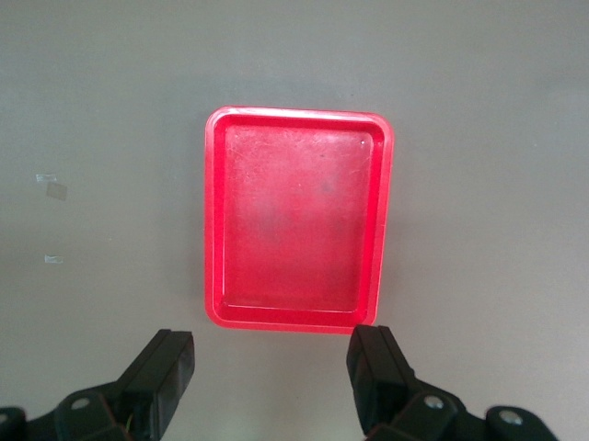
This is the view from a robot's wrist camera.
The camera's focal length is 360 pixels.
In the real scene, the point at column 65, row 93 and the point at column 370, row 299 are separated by 55 cm, point to point.
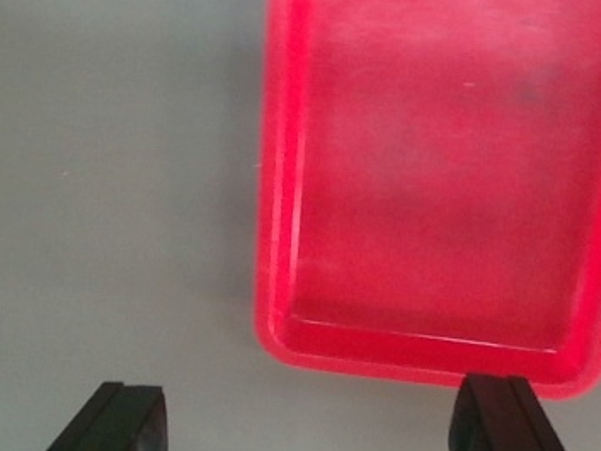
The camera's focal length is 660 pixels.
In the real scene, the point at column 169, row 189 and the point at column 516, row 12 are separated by 28 cm, point to point.
